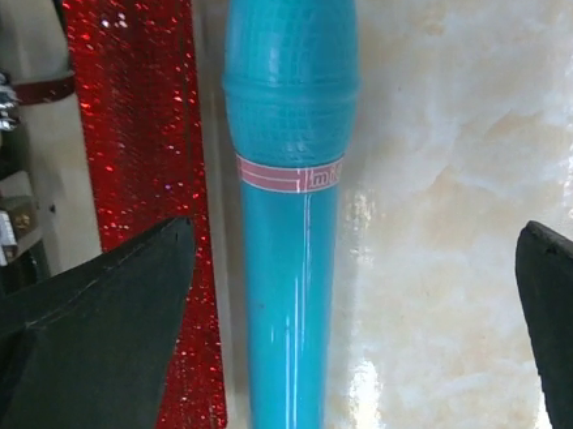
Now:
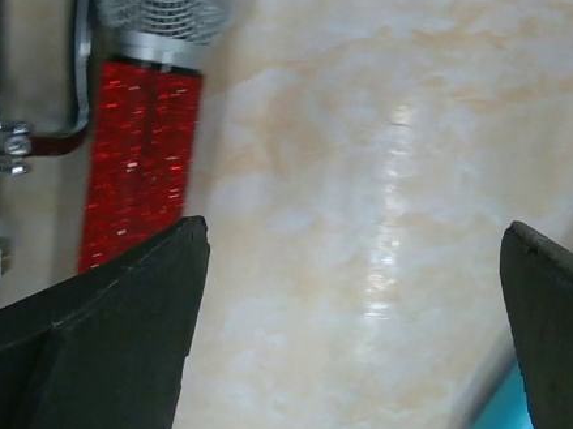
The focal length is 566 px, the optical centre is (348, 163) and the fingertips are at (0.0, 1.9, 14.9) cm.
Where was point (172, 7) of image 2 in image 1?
out of view
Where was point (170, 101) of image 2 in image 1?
[146, 17]
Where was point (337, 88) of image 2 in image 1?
out of view
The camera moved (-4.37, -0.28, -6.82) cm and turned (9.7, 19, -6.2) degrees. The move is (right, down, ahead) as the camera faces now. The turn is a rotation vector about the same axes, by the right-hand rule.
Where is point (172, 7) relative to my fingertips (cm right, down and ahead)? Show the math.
In image 1: out of view, so can't triangulate
Depth by eye: about 20.0 cm
Right of the camera = (x - centre x) * depth / focal length = (172 - 348) * 20.0 / 566 = -6.2 cm
Down from the camera = (y - centre y) * depth / focal length = (7 - 163) * 20.0 / 566 = -5.5 cm
Offset = (right, down, depth) - fingertips = (-6.2, -5.5, 20.0) - (0.0, 1.9, 14.9) = (-6.2, -7.4, 5.1) cm
Is that point where the fingertips would close? no
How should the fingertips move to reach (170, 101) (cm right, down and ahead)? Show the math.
In image 1: (146, 17)
Lens distortion: small
Without the rotation = (146, 17) rotated by (-9.7, -19, 6.2) degrees = (-75, 63)
Shift in x = -75 - 170 = -245 px
Pixels from centre = -75 - 348 = -423 px
Depth = (focal length * move right - pixels from centre * move ahead) / shift = (566 * (-4.37) - (-423) * (-6.82)) / (-245) = (-2473.42 - 2884.86) / (-245) = -5358.28 / (-245) = 21.9 cm
Right of the camera = (x - centre x) * depth / focal length = (170 - 348) * 21.9 / 566 = -6.9 cm
Down from the camera = (y - centre y) * depth / focal length = (101 - 163) * 21.9 / 566 = -2.4 cm
Offset = (right, down, depth) - fingertips = (-6.9, -2.4, 21.9) - (0.0, 1.9, 14.9) = (-6.9, -4.3, 7.0) cm
Is that point where the fingertips would close? no
